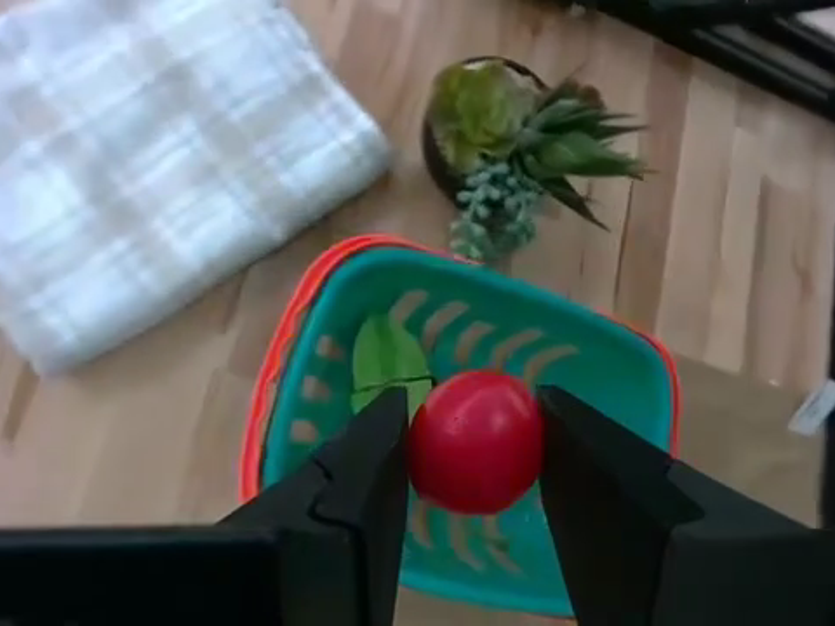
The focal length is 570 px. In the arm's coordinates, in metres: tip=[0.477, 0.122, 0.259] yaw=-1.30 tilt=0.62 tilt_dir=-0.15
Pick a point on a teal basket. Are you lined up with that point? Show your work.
Teal basket: at (614, 355)
Spot straight below the gripper: (481, 416)
Error right in the image ≈ 0.165 m
Error up in the image ≈ 0.045 m
Image right, in the arm's axes = (cos(yaw), sin(yaw)) = (cos(-1.30), sin(-1.30)) = (0.267, -0.964)
Image up, in the arm's axes = (-sin(yaw), cos(yaw)) = (0.964, 0.267)
Move = error right × image right + error up × image up = 0.165 × (0.267, -0.964) + 0.045 × (0.964, 0.267) = (0.087, -0.147) m
Goal = tip + move = (0.477, 0.122) + (0.087, -0.147) = (0.564, -0.025) m
Length of the move = √(0.087² + (-0.147)²) = 0.171 m
Lined up (within 0.02 m)? 0.171 ≥ 0.02, so no
